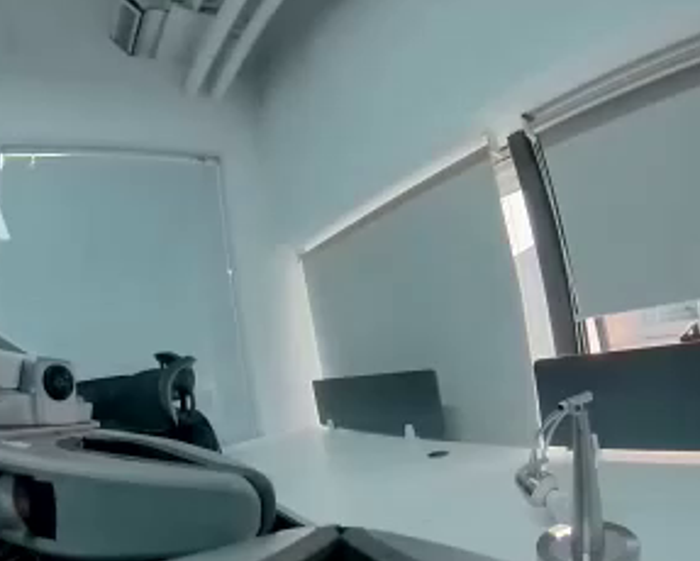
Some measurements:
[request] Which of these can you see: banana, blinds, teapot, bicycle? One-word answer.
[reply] Blinds
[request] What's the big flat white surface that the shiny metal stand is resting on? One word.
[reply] Desk
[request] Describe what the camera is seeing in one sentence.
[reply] A tilted view of an office with a white desk, dark divider panels, a metal stand and windows covered by roller blinds.
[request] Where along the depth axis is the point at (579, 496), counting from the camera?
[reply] The camera is 15.4 in from the point at (579, 496).
